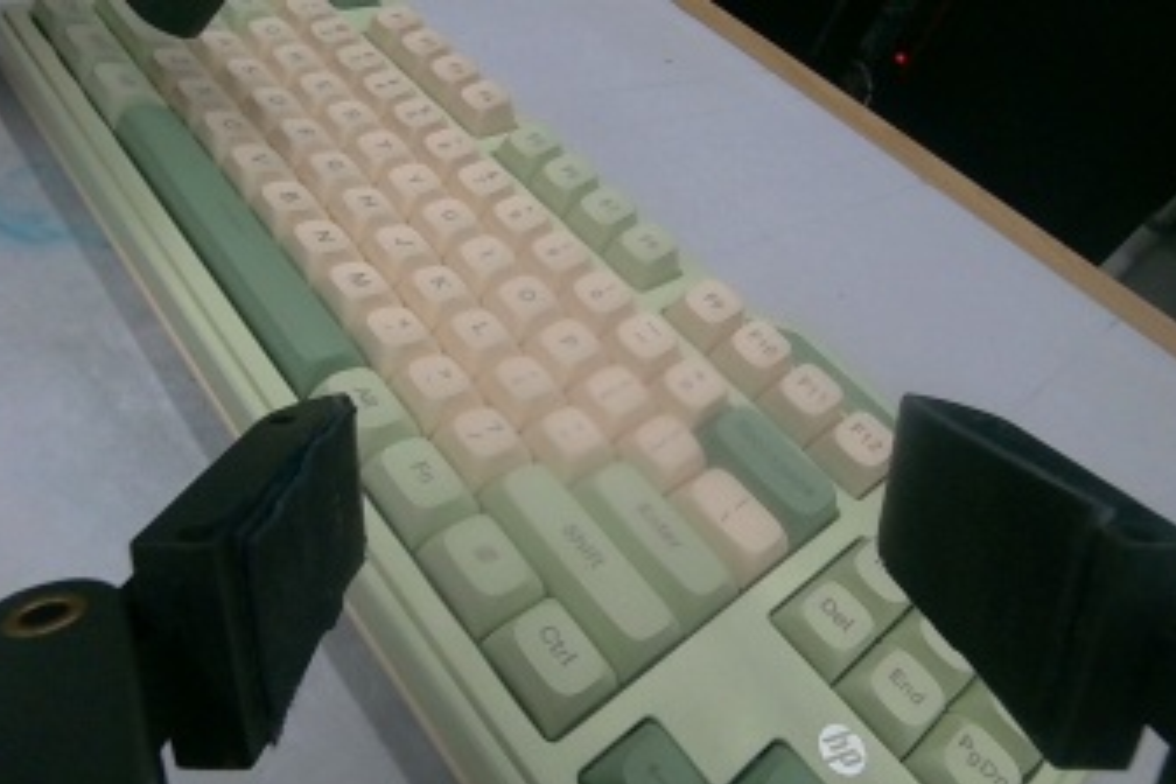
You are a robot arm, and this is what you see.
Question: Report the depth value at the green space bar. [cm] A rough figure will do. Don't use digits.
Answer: Eighteen centimetres.

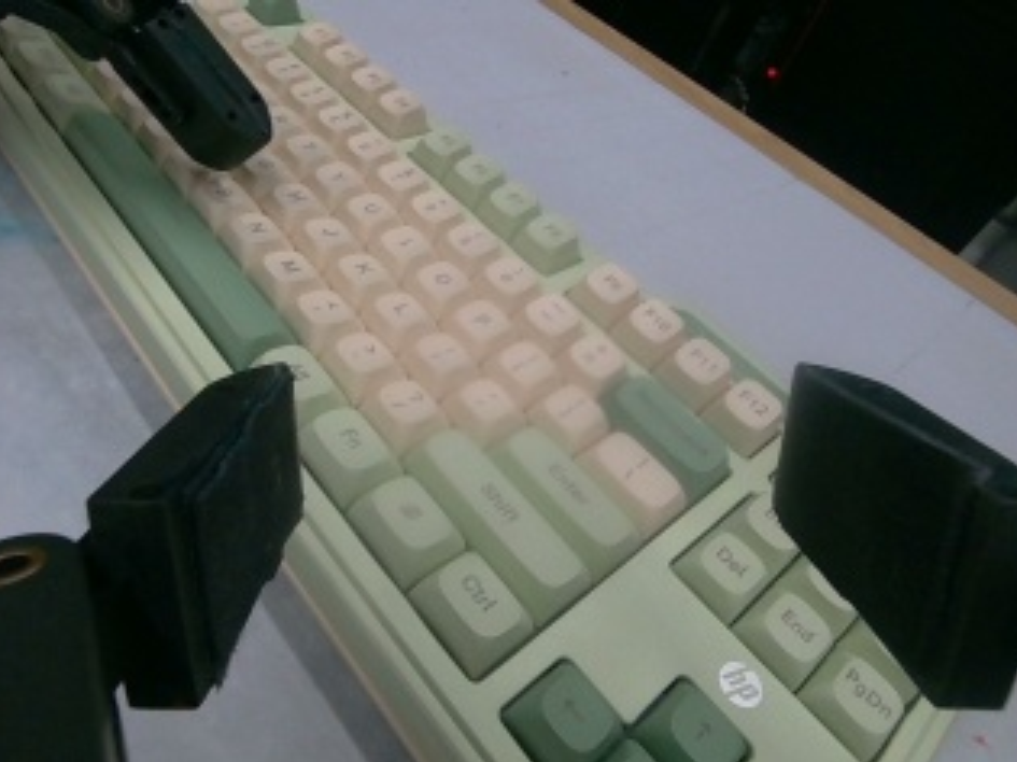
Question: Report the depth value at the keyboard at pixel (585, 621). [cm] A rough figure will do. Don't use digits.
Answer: Fifteen centimetres.

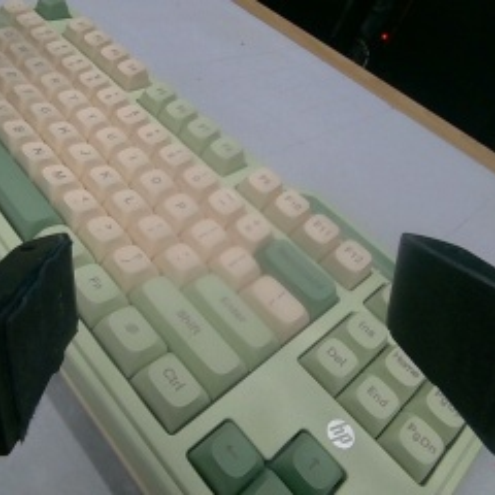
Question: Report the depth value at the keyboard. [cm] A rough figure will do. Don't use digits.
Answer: Sixteen centimetres.

